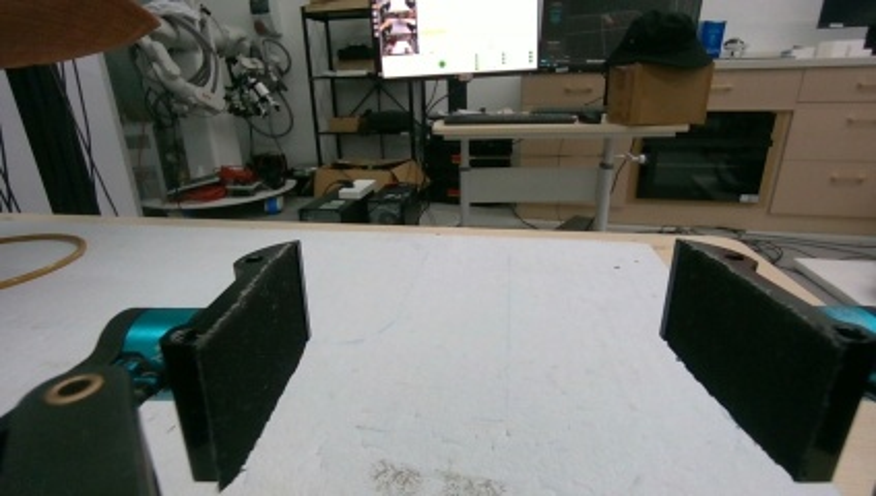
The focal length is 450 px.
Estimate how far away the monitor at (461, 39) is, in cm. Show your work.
Real size ≈ 60.3 cm
Edges: (374, 39), (536, 39)
Apparent size = 536 − 374 = 162 px
Depth = focal length × real size / apparent size = 450 × 60.3 / 162 = 167.5 cm
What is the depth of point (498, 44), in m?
1.648
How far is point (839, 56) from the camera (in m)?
2.083
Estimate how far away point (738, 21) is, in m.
2.387
